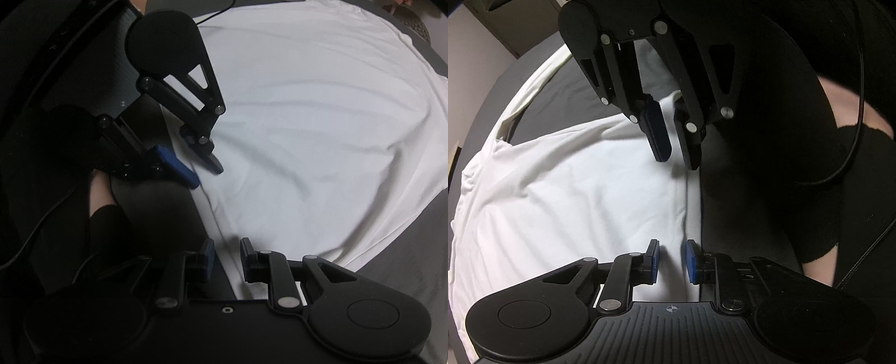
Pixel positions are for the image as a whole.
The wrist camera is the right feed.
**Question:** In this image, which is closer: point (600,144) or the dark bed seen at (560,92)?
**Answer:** Point (600,144)

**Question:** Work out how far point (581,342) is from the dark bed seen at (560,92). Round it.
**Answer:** 0.36 metres

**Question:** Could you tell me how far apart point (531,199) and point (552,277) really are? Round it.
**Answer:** 0.21 metres

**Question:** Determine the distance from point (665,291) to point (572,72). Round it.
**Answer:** 0.36 metres

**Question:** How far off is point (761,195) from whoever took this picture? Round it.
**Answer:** 0.18 metres

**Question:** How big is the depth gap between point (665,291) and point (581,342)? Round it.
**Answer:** 0.13 metres

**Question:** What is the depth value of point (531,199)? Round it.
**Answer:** 0.23 metres

